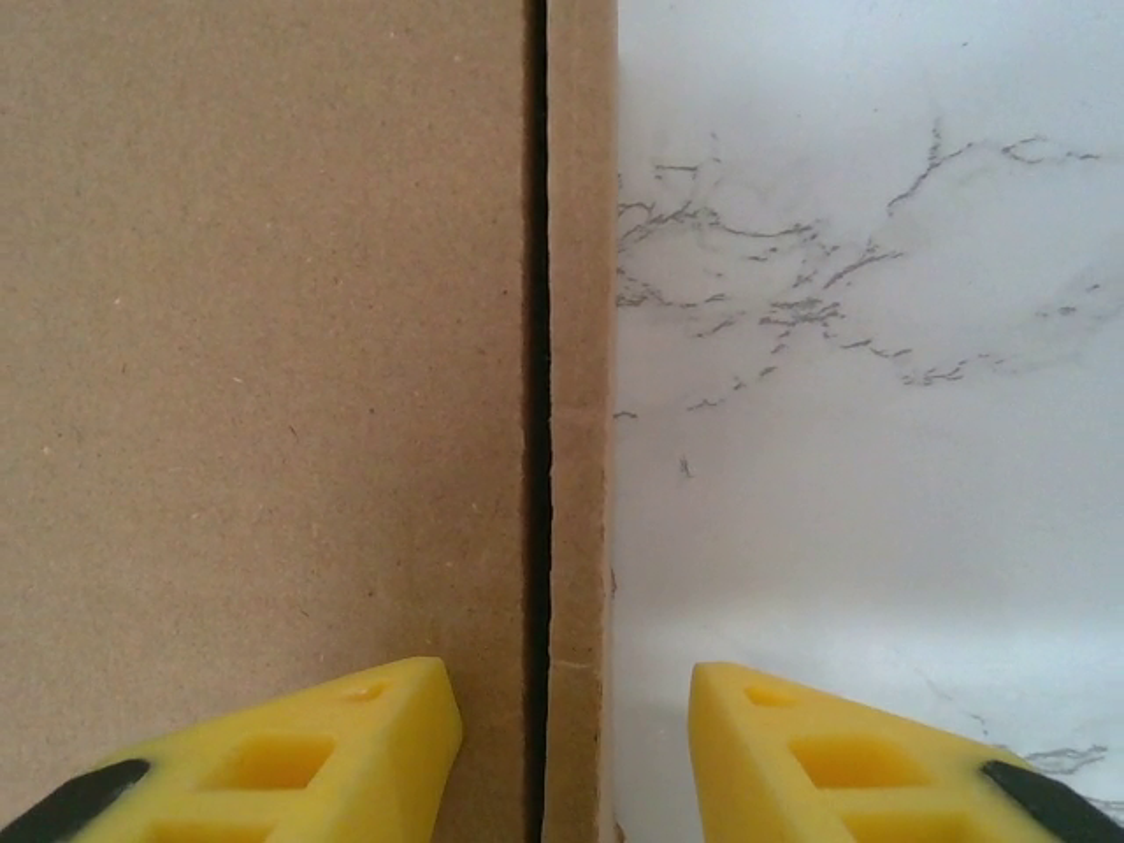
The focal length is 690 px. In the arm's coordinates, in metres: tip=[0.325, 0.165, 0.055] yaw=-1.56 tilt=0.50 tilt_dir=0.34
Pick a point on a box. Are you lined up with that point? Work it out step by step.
Box: pixel (306, 276)
Going straight down, the gripper lands at: (605, 617)
Error right in the picture ≈ -0.039 m
Error up in the picture ≈ 0.058 m
Picture right, in the arm's axes = (cos(yaw), sin(yaw)) = (cos(-1.56), sin(-1.56)) = (0.011, -1.000)
Picture up, in the arm's axes = (-sin(yaw), cos(yaw)) = (1.000, 0.011)
Move = error right * picture right + error up * picture up = -0.039 * (0.011, -1.000) + 0.058 * (1.000, 0.011) = (0.058, 0.040) m
Goal = tip + move = (0.325, 0.165) + (0.058, 0.040) = (0.383, 0.205) m
Length of the move = sqrt(0.058^2 + 0.040^2) = 0.070 m
Lined up (within 0.02 m)? 0.070 >= 0.02, so no
